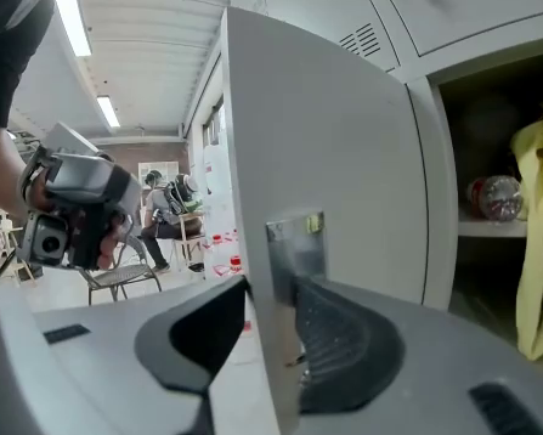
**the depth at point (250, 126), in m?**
~0.100 m

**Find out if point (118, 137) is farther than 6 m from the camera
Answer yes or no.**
no

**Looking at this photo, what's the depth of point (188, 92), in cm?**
~283.9 cm

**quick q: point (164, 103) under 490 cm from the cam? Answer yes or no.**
yes

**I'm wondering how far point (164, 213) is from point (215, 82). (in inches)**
~83.2 in

